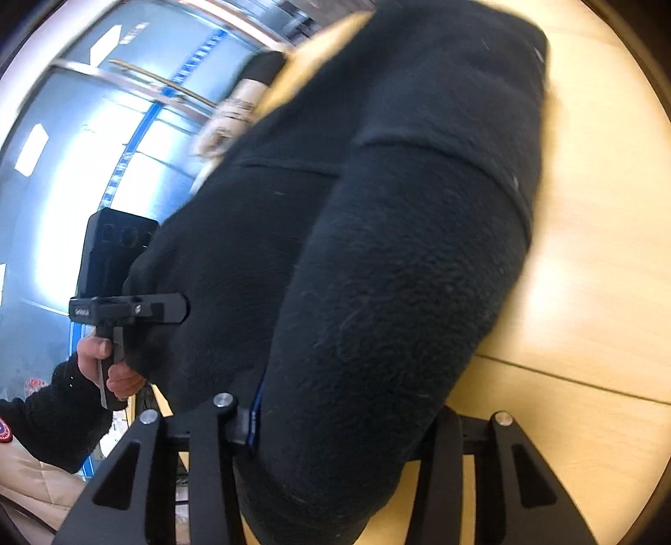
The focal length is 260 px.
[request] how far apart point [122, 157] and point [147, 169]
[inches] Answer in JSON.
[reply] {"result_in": 9.1}
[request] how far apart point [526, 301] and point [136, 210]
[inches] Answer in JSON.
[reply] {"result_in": 76.5}
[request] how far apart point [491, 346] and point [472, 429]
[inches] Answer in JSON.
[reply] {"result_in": 2.9}
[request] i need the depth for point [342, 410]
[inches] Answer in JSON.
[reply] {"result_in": 2.6}
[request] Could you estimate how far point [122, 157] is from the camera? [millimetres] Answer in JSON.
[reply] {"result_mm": 1169}
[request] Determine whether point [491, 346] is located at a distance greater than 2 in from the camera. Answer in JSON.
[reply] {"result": true}
